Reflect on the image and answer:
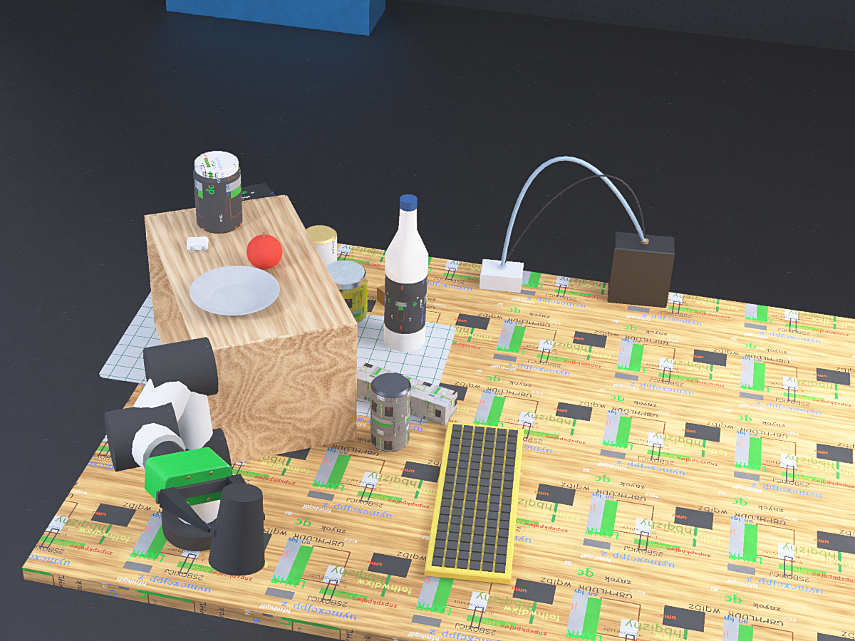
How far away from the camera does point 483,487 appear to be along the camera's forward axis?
233.0 cm

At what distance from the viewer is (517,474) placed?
7.753 feet

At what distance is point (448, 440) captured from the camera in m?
2.428

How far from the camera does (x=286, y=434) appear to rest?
2388 mm

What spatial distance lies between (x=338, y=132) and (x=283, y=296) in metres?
2.502

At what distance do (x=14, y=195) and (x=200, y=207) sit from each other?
6.877 ft

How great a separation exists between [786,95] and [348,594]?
352.3 cm

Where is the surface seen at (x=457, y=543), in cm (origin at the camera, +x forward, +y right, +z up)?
(222.2, 4.6, -34.2)

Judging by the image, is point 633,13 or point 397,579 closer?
point 397,579

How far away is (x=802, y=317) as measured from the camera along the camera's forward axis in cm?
279.0

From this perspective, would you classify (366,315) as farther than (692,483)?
Yes

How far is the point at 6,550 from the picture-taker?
3160mm

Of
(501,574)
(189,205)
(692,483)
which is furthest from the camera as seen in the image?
(189,205)

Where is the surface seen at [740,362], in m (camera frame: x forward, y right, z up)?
(2.661, 0.574, -0.078)

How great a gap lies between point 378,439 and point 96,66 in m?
3.152

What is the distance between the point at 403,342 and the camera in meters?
2.640

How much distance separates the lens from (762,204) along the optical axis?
4507 mm
